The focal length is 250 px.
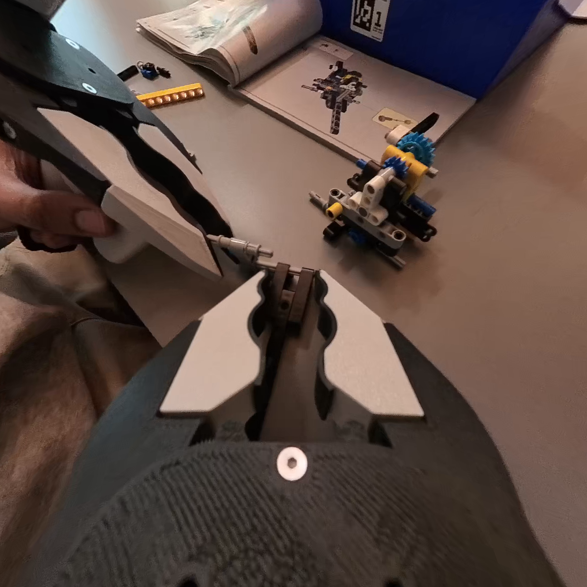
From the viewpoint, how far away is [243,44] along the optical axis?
22.8cm

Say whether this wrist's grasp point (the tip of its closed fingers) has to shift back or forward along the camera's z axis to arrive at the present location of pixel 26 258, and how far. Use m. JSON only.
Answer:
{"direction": "forward", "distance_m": 0.033}

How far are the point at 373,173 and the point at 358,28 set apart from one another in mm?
240

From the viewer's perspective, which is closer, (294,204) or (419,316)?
(419,316)

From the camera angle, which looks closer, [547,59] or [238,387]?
[238,387]

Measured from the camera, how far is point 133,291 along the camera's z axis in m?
0.17

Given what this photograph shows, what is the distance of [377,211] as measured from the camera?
0.14 metres

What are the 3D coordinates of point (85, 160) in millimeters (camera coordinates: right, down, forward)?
(-90, -57, 106)

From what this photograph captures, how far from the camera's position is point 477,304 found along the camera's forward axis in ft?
0.51

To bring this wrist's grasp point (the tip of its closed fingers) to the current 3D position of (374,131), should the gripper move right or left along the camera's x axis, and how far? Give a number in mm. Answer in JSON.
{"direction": "right", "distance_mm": 70}

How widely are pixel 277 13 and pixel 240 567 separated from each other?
1.225 feet

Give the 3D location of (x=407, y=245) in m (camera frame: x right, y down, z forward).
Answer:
(0.080, -0.034, 0.173)

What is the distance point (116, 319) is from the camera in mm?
170

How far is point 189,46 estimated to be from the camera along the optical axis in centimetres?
26.3

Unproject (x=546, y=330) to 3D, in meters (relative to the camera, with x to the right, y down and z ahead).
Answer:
(0.150, 0.022, 0.146)

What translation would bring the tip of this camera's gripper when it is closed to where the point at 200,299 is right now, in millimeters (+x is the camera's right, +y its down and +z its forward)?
(-62, 18, 11)

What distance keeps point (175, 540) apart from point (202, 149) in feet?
0.83

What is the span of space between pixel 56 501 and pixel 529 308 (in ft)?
0.94

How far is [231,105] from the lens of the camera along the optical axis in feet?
0.79

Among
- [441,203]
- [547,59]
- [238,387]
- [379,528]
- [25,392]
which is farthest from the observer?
[547,59]

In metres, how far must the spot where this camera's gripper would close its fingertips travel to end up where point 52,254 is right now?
0.19

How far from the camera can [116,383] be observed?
150mm

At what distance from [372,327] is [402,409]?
0.03 meters

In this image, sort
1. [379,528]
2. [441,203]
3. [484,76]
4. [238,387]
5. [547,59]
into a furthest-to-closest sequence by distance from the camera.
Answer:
[547,59] → [484,76] → [441,203] → [238,387] → [379,528]

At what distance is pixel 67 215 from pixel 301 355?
144mm

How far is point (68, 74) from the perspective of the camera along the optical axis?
12.2 centimetres

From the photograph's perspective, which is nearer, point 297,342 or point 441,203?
point 297,342
